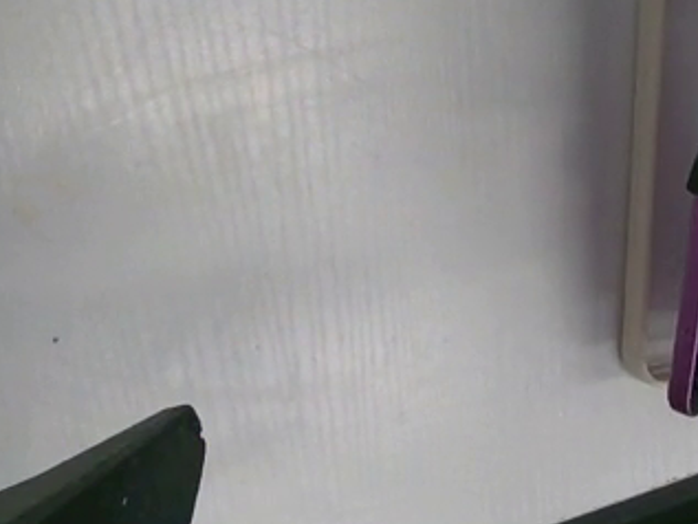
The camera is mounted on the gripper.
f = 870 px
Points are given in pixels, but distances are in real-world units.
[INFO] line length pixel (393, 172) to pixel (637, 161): 9 cm
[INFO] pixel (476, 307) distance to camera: 28 cm
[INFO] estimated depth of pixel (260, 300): 25 cm
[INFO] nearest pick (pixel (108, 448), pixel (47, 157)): Pixel (108, 448)
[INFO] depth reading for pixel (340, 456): 27 cm
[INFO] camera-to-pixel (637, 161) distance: 29 cm
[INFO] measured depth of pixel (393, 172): 26 cm
